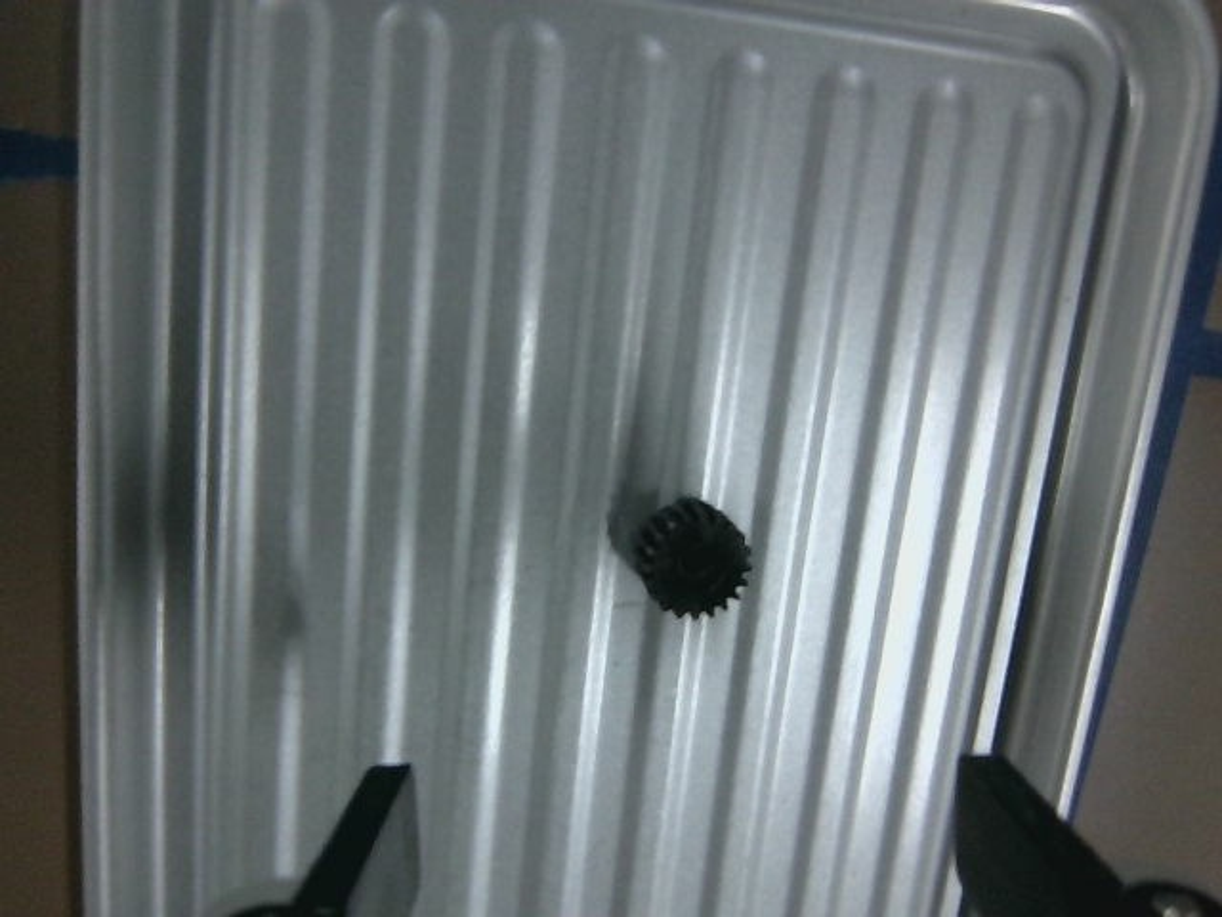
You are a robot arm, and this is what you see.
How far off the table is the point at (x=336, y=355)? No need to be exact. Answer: 0cm
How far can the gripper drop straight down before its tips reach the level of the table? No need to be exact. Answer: 3cm
